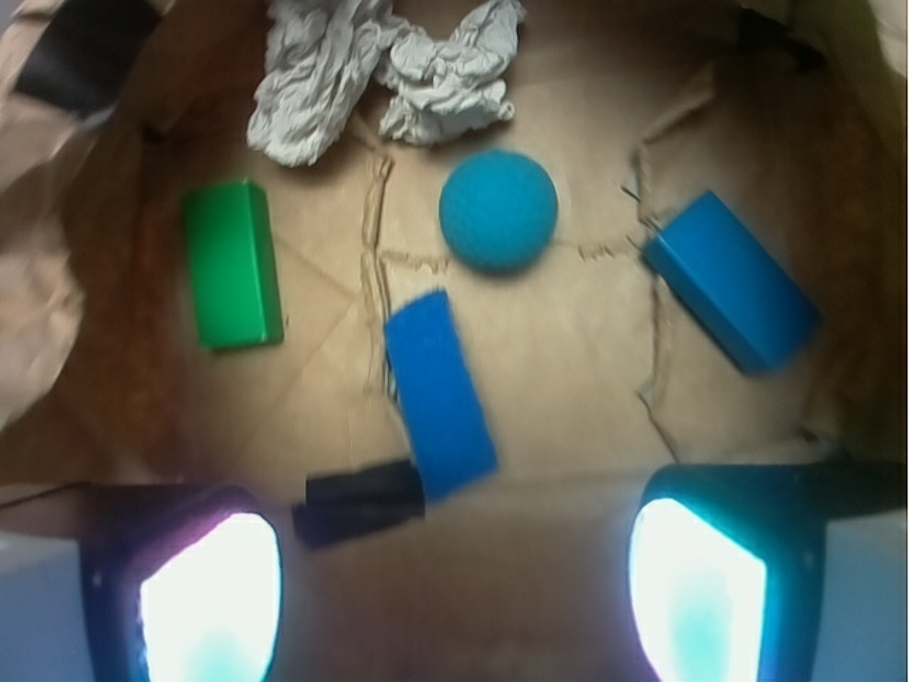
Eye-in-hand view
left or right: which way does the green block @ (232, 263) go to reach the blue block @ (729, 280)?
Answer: Right.
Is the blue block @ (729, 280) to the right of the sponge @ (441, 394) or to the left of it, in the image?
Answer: Right.
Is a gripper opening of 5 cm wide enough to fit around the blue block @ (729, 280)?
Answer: Yes.
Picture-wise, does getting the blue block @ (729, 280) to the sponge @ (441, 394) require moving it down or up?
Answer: Down.
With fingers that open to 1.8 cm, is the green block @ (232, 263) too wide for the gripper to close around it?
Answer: Yes.
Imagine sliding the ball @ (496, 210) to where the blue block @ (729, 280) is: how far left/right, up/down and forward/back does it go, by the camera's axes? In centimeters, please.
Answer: Right by 8.2 cm, down by 2.1 cm and forward by 0.5 cm.
